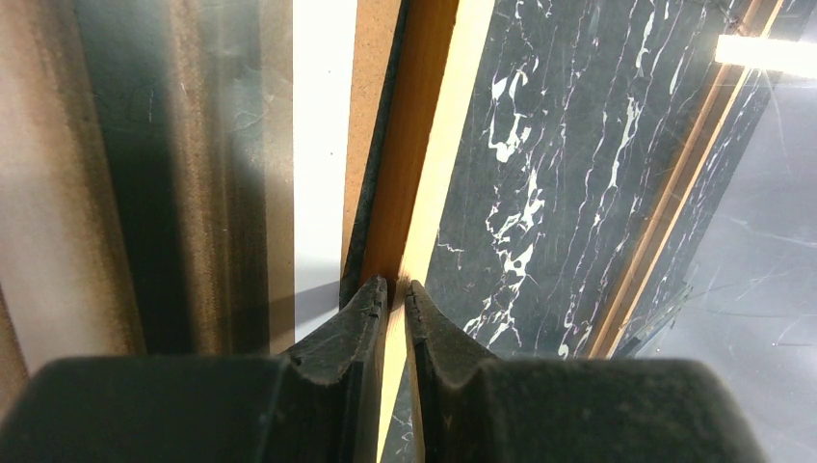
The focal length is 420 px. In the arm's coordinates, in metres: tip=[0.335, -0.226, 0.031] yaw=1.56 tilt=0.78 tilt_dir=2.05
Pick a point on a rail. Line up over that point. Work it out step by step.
Rail: at (419, 146)
Going straight down, the gripper lands at: (394, 284)
Gap right in the picture ≈ 0.009 m
Gap up in the picture ≈ 0.049 m
Picture right, in the arm's axes = (cos(yaw), sin(yaw)) = (cos(1.56), sin(1.56)) = (0.011, 1.000)
Picture up, in the arm's axes = (-sin(yaw), cos(yaw)) = (-1.000, 0.011)
Move = gap right × picture right + gap up × picture up = 0.009 × (0.011, 1.000) + 0.049 × (-1.000, 0.011) = (-0.049, 0.010) m
New position = tip + move = (0.335, -0.226) + (-0.049, 0.010) = (0.286, -0.216) m
Distance to move = √((-0.049)² + 0.010²) = 0.050 m
Lined up before the move (within 0.02 m)? 0.050 ≥ 0.02, so no
